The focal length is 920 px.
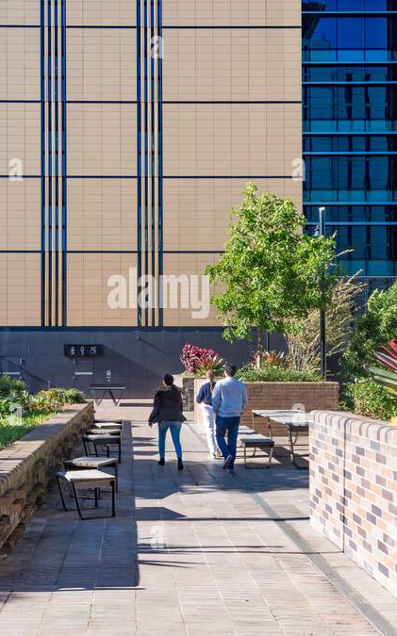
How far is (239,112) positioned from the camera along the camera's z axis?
4400cm

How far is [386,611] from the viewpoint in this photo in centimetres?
657

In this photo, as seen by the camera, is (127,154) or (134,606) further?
(127,154)

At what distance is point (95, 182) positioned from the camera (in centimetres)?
4375

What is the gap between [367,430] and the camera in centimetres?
794

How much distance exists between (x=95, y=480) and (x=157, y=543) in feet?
4.76

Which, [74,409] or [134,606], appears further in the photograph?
[74,409]

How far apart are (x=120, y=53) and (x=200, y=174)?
7.02 m

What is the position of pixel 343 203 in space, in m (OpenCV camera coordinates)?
(8.45, -6.64, 54.08)

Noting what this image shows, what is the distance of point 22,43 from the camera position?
43.6 metres

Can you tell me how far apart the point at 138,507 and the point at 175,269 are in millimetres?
32234

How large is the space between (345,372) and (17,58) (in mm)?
21808

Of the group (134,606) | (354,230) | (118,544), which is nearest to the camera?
(134,606)

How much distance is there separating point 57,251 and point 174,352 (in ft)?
24.1

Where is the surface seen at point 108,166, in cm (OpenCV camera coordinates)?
(-430, -726, 4389)

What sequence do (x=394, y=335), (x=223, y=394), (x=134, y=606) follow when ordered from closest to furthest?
(x=134, y=606)
(x=223, y=394)
(x=394, y=335)

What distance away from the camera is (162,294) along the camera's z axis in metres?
43.3

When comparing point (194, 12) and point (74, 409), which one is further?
point (194, 12)

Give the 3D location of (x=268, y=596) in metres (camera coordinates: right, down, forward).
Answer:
(0.54, 2.15, 7.05)

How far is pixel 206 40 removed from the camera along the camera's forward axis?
44.1m

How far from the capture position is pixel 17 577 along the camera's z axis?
25.1 ft

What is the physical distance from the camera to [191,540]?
30.9 ft

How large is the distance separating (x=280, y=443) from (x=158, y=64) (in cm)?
2846
